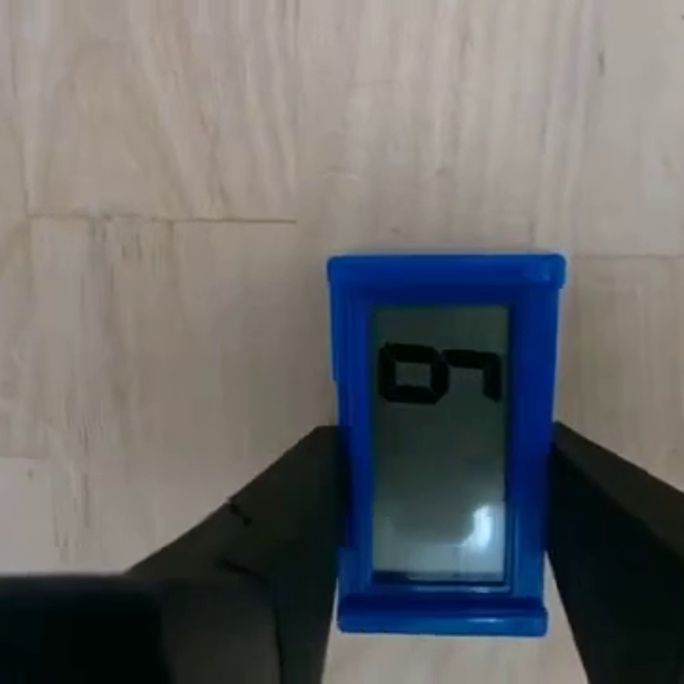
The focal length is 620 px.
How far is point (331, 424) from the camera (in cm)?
10.2
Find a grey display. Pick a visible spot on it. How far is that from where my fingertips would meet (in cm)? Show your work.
Where the fingertips would meet: pixel (436, 452), depth: about 10.9 cm
Grey display: pixel (439, 350), depth: about 9.3 cm
Ahead = object depth - fingertip depth = 9.3 - 10.9 = -1.6 cm
Right of the fingertips: about -0.1 cm
Down from the fingertips: about -1.8 cm
Total distance = sqrt(ahead^2 + right^2 + down^2) = sqrt((-1.6)^2 + (-0.1)^2 + (-1.8)^2) = 2.4 cm
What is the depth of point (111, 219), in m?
0.10
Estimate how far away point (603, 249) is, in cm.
9.4
